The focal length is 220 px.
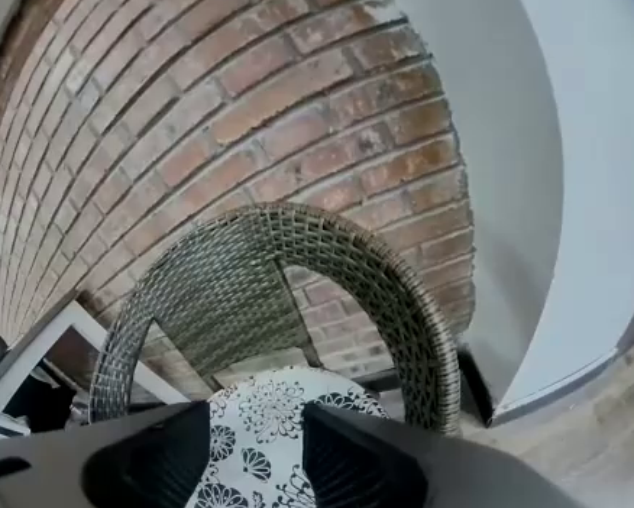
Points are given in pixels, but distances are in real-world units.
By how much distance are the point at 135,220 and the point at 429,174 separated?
567mm

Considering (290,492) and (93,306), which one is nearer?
(290,492)

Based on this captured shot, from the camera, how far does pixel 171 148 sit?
31.8cm

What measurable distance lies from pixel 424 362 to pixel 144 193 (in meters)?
0.51

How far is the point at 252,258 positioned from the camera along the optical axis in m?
0.33

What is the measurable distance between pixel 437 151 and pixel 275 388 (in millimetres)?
498

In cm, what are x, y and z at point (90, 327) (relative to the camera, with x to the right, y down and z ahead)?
(-67.8, 19.9, 40.9)

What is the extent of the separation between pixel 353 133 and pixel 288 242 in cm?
20.3

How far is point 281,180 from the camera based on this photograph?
1.196 feet

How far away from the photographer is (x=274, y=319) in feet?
1.18

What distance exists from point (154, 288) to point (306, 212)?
32.1cm

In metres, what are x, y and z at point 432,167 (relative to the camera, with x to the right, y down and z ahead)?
(0.197, -0.149, 0.368)

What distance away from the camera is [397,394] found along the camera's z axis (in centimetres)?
60.1

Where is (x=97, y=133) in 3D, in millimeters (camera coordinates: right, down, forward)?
(-397, -266, 276)

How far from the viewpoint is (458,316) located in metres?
0.51

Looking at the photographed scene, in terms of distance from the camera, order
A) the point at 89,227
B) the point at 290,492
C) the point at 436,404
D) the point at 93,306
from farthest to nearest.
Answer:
the point at 93,306 > the point at 89,227 > the point at 290,492 > the point at 436,404

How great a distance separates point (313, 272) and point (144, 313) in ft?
1.16

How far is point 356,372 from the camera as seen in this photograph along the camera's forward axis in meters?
0.61

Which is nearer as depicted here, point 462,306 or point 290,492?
point 290,492

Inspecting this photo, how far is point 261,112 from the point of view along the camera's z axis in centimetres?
31.5

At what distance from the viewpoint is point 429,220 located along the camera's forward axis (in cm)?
40.8

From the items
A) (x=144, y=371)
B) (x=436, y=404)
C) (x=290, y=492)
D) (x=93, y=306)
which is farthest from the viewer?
(x=144, y=371)
